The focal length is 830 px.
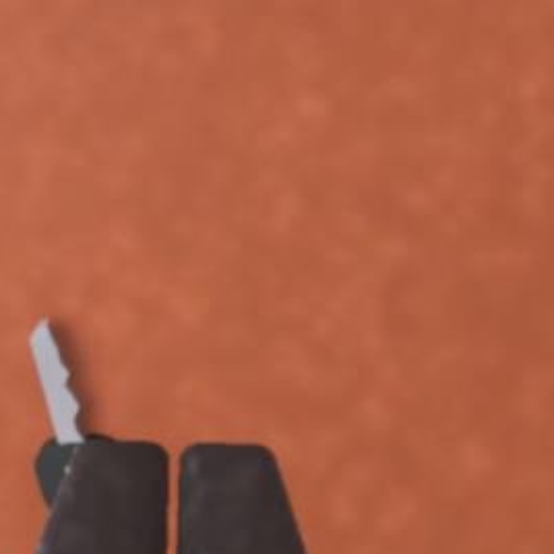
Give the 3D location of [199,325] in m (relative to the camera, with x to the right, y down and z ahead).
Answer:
(-0.015, 0.010, 0.165)

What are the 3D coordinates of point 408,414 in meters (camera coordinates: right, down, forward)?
(0.026, 0.028, 0.172)

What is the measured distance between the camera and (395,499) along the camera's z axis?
18.1 centimetres

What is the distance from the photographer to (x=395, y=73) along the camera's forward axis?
14.5 cm

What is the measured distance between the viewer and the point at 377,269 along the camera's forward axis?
0.523 ft

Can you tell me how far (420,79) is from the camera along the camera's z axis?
145 millimetres

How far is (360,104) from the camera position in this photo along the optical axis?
147 mm

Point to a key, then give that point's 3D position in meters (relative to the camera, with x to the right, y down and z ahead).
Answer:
[58, 410], at (-0.046, 0.028, 0.170)

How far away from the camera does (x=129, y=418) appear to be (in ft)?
0.571

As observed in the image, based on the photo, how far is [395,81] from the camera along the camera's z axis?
145 mm

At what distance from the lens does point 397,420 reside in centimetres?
17.3
